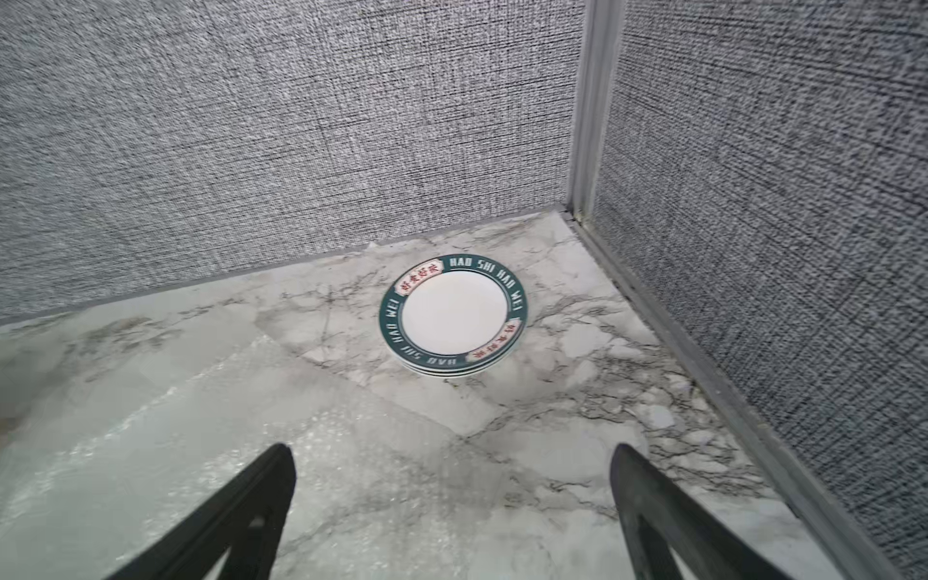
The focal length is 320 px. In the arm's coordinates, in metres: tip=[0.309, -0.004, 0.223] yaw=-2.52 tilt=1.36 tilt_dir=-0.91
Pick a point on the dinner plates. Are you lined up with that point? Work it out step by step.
Dinner plates: pixel (455, 312)
Where the gripper would land if lowered vertically: below the picture
Error right in the picture ≈ -0.031 m
Error up in the picture ≈ 0.264 m
Picture right, in the arm's axes = (cos(yaw), sin(yaw)) = (cos(-2.52), sin(-2.52)) = (-0.813, -0.582)
Picture up, in the arm's axes = (-sin(yaw), cos(yaw)) = (0.582, -0.813)
Move = error right × picture right + error up × picture up = -0.031 × (-0.813, -0.582) + 0.264 × (0.582, -0.813) = (0.179, -0.197) m
New position = tip + move = (0.309, -0.004) + (0.179, -0.197) = (0.488, -0.201) m
Length of the move = √(0.179² + (-0.197)²) = 0.266 m
Lined up (within 0.02 m)? 0.266 ≥ 0.02, so no
